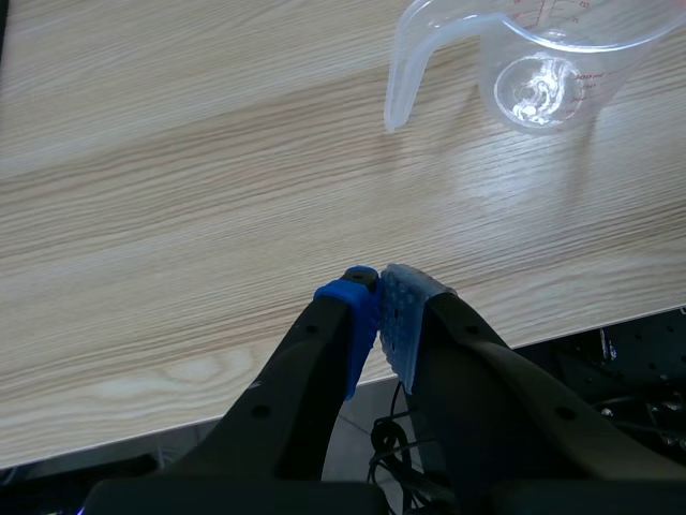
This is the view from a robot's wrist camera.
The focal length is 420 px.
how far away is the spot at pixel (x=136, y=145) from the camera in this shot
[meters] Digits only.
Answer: 0.302
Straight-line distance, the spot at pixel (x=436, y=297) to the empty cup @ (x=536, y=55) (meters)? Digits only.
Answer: 0.150
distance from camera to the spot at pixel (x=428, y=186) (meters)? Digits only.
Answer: 0.255
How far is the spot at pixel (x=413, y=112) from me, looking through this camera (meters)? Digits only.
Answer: 0.273
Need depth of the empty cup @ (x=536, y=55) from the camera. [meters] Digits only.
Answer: 0.184
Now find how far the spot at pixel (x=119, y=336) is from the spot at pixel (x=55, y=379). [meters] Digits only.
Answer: 0.047
